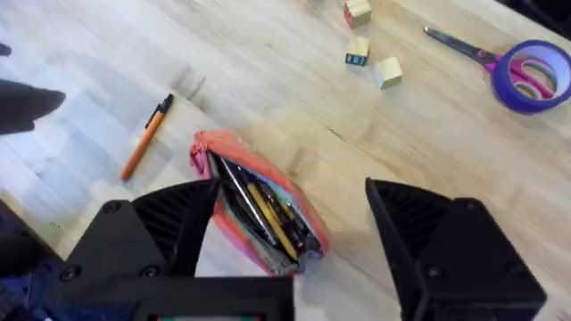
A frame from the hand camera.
Q: The bag at (x=264, y=217) — real length?
A: 19.7 cm
